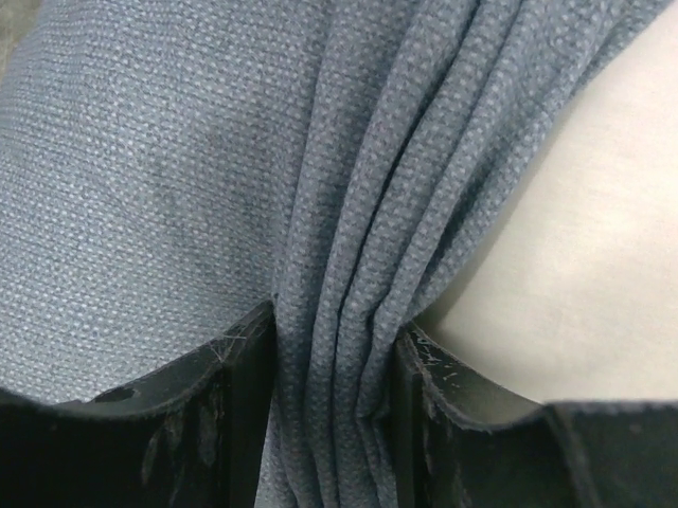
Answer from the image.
How far back from the lens is the spot at pixel x=583, y=84?
Around 128 millimeters.
For the spot at pixel x=447, y=363 and the spot at pixel x=515, y=443, how much farther from the camera is the first?
Around 54 millimeters.
Checking: how far is the spot at pixel x=203, y=38 from my camera right now?
Around 157 millimeters.
From where this photo was taken, how far away is the spot at pixel x=314, y=391?
Around 136 millimeters.
Tell me the distance from the viewpoint to the spot at pixel x=83, y=188.
Around 171 millimeters.
How far away from the viewer does the spot at pixel x=518, y=70 sit?
Around 120 millimeters.
Checking: how far is the spot at pixel x=515, y=443 from the spot at pixel x=583, y=84?
Around 123 millimeters.
